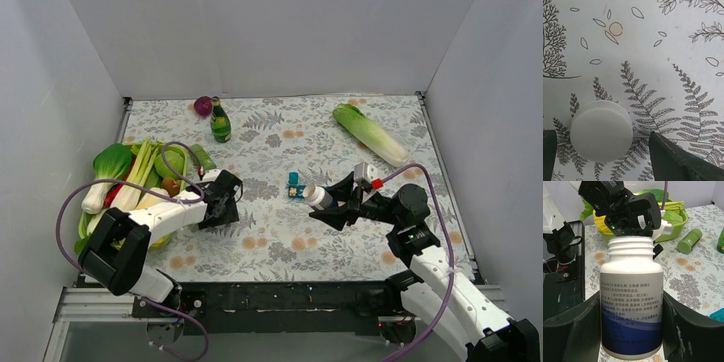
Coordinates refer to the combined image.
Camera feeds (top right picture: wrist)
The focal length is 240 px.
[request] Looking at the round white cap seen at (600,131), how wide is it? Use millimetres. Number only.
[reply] 38
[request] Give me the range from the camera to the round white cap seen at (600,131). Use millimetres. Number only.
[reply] 141
